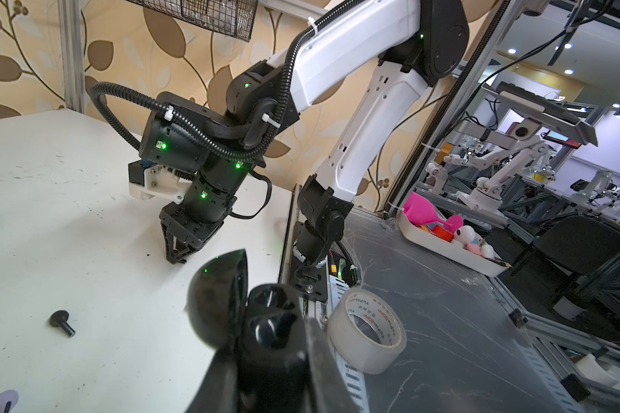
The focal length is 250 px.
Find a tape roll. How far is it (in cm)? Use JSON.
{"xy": [370, 355], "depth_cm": 31.5}
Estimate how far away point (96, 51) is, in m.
0.712
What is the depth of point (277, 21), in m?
0.614
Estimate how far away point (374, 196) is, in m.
0.750
